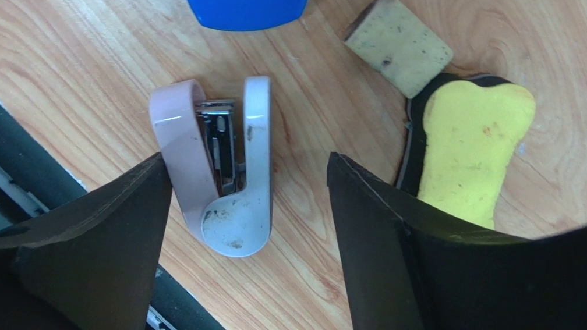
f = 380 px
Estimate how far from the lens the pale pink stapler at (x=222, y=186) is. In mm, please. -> I'd say 132 mm.
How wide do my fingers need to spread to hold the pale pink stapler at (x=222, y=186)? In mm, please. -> Approximately 35 mm.
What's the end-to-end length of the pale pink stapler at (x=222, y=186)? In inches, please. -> It's about 2.1 in long.
